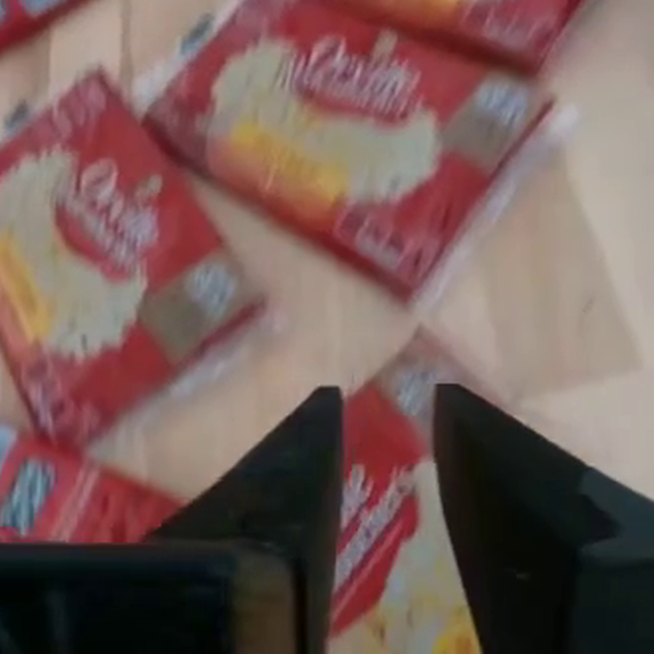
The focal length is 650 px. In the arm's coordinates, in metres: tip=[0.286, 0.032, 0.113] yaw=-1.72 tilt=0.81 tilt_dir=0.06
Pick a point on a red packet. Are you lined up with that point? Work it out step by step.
Red packet: pixel (384, 515)
Where the gripper would land, going straight down: (426, 493)
Offset right in the image ~ -0.013 m
Offset up in the image ~ -0.006 m
Image right, in the arm's axes = (cos(yaw), sin(yaw)) = (cos(-1.72), sin(-1.72)) = (-0.149, -0.989)
Image up, in the arm's axes = (-sin(yaw), cos(yaw)) = (0.989, -0.149)
Move = offset right * image right + offset up * image up = -0.013 * (-0.149, -0.989) + (-0.006) * (0.989, -0.149) = (-0.004, 0.014) m
Target = tip + move = (0.286, 0.032) + (-0.004, 0.014) = (0.282, 0.046) m
Distance to move = sqrt((-0.004)**2 + 0.014**2) = 0.015 m
Lined up (within 0.02 m)? 0.015 < 0.02, so yes
